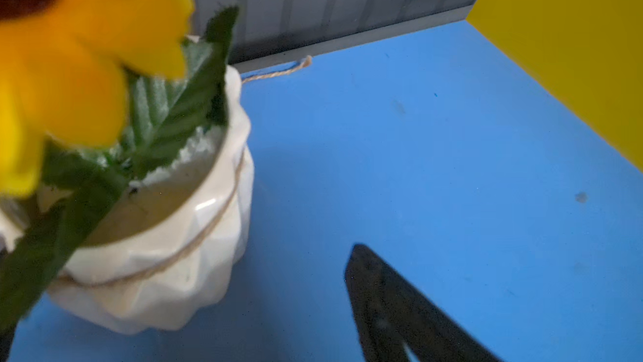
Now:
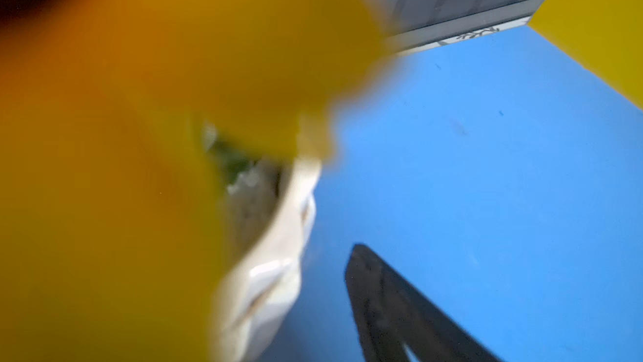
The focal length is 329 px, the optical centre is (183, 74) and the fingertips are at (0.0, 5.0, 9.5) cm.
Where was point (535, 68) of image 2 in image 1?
[470, 57]
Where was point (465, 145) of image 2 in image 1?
[405, 122]
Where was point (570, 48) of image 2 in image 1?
[501, 41]
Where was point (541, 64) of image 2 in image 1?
[475, 55]
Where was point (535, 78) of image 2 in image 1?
[469, 67]
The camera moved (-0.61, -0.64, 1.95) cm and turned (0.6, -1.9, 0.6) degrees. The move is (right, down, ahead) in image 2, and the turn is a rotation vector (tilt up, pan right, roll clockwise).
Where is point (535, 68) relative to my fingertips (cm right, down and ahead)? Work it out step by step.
Same point in image 1: (470, 57)
Lens distortion: small
With the camera's turn undone = (470, 57) rotated by (-0.6, 1.9, -0.6) degrees = (489, 57)
Disparity in x = 489 - 535 = -46 px
Pixels from centre = 489 - 183 = 306 px
Depth = (focal length * move right - pixels from centre * move ahead) / disparity = (329 * (-0.61) - 306 * 1.95) / (-46) = (-200.69 - 596.7) / (-46) = -797.39 / (-46) = 17.3 cm
Right of the camera = (x - centre x) * depth / focal length = (535 - 183) * 17.3 / 329 = 18.5 cm
Down from the camera = (y - centre y) * depth / focal length = (68 - 74) * 17.3 / 329 = -0.3 cm
From the fingertips = (right, down, depth) - fingertips = (18.5, -0.3, 17.3) - (0.0, 5.0, 9.5) = (18.5, -5.3, 7.8) cm
Would the fingertips close on that exact spot? no
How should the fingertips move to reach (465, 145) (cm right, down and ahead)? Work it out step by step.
Same point in image 1: (405, 122)
Lens distortion: small
With the camera's turn undone = (405, 122) rotated by (-0.6, 1.9, -0.6) degrees = (422, 124)
Disparity in x = 422 - 465 = -43 px
Pixels from centre = 422 - 183 = 239 px
Depth = (focal length * move right - pixels from centre * move ahead) / disparity = (329 * (-0.61) - 239 * 1.95) / (-43) = (-200.69 - 466.05) / (-43) = -666.74 / (-43) = 15.5 cm
Right of the camera ≈ 13.3 cm
Down from the camera ≈ 3.1 cm
From the fingertips = (right, down, depth) - fingertips = (13.3, 3.1, 15.5) - (0.0, 5.0, 9.5) = (13.3, -1.9, 6.0) cm
Would the fingertips close on that exact spot? no
